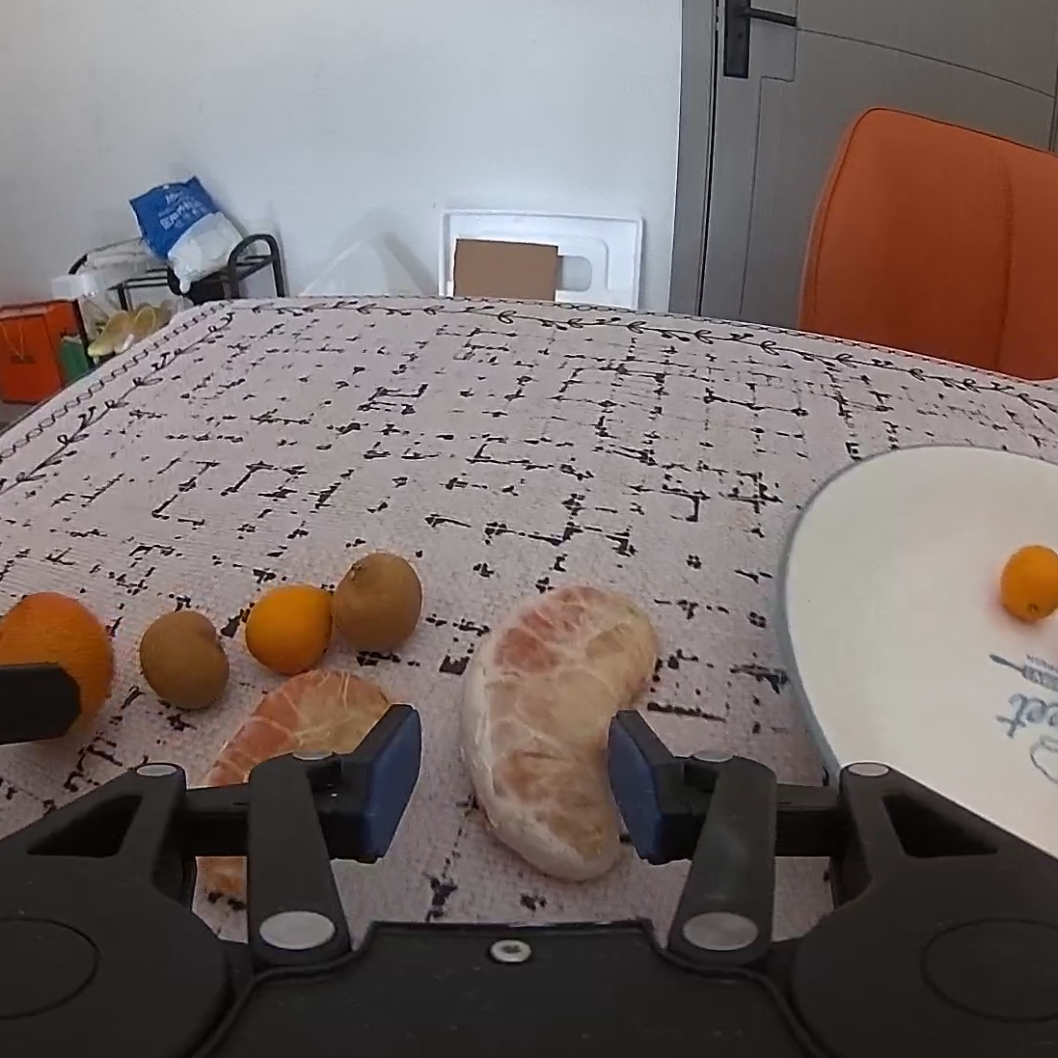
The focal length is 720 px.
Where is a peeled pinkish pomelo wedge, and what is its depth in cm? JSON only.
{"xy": [556, 735], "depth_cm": 14.9}
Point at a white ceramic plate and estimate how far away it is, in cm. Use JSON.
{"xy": [901, 532], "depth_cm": 20.7}
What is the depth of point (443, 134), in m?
1.462
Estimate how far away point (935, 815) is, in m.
0.072
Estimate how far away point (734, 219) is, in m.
1.405
